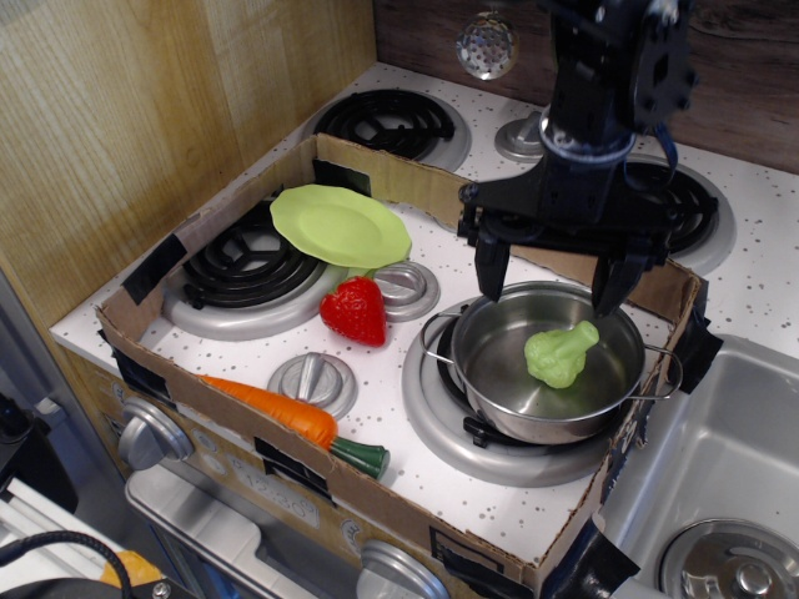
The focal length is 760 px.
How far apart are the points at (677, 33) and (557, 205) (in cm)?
9.3
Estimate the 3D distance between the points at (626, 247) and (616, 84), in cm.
9.7
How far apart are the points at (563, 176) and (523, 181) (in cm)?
3.8
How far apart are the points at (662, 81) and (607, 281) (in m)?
0.114
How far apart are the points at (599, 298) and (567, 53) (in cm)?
13.9
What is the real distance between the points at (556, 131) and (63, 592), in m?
0.258
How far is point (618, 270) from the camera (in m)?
0.361
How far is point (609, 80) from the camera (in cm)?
28.3
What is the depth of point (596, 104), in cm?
29.3
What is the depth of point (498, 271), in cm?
37.9
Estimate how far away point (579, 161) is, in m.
0.308
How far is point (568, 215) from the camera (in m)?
0.344
